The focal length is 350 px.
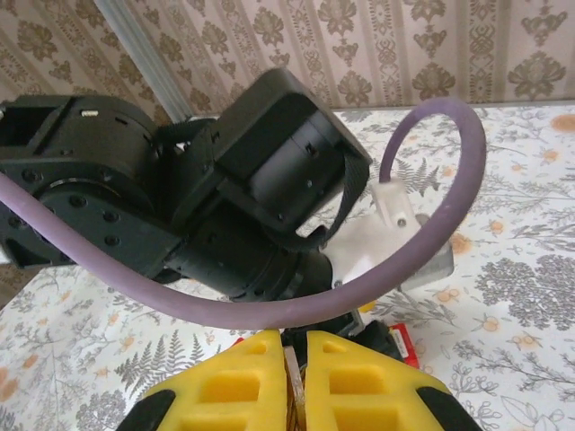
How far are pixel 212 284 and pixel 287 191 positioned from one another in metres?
0.069

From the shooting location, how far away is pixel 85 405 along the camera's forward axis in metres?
0.412

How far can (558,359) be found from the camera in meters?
0.284

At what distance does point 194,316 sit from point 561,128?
0.537m

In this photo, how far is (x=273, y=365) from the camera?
0.072 m

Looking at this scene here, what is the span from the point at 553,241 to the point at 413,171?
187 mm

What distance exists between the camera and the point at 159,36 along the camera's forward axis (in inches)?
31.13

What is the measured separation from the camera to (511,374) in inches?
11.34

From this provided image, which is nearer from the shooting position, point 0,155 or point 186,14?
point 0,155

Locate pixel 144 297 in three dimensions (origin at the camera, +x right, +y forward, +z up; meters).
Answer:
(-0.039, 0.093, -0.022)

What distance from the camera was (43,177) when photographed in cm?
13.1

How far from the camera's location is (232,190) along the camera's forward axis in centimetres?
16.2

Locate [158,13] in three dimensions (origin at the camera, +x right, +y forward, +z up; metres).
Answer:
(-0.282, 0.743, 0.431)

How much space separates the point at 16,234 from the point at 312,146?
0.130m

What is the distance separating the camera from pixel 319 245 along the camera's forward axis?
0.191 meters

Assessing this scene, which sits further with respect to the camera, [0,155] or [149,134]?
[149,134]

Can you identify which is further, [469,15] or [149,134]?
[469,15]
